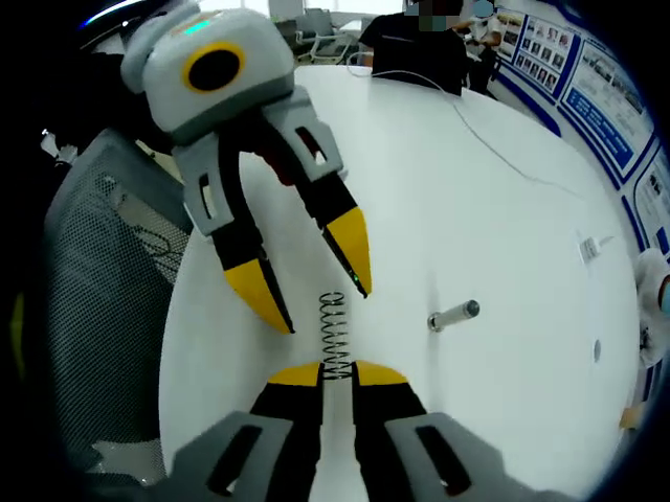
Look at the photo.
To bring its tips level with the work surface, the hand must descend 37 millimetres.
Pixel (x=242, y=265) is 79 millimetres above the work surface.
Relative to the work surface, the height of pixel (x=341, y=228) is 80 millimetres.
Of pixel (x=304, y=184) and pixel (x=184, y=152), pixel (x=304, y=184) is lower.
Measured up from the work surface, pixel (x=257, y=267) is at 77 millimetres.
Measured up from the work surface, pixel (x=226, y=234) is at 87 millimetres.
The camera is 177 millimetres above the work surface.
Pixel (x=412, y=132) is 0 millimetres above the work surface.
